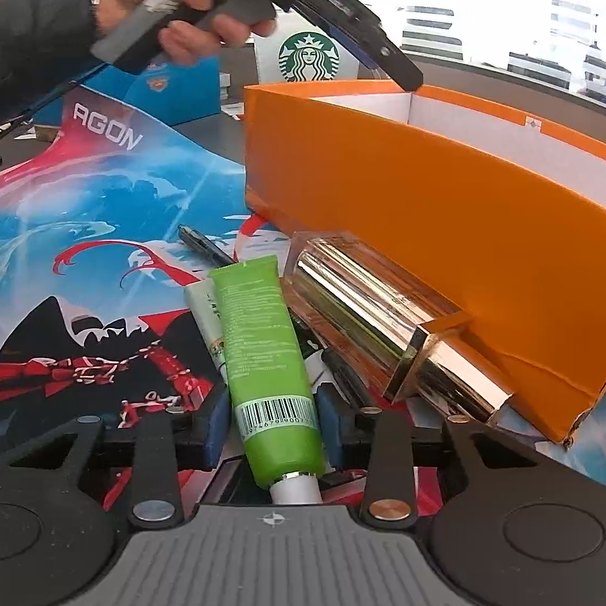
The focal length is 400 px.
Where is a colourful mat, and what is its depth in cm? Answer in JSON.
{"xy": [44, 242], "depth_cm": 29.8}
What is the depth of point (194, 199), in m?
0.35
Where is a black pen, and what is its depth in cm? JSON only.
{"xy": [205, 245], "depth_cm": 25.7}
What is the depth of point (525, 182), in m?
0.12
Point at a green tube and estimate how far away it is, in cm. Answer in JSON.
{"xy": [264, 339], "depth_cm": 14.2}
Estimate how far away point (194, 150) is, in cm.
45.7
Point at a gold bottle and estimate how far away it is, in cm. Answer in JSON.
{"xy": [388, 312], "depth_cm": 15.7}
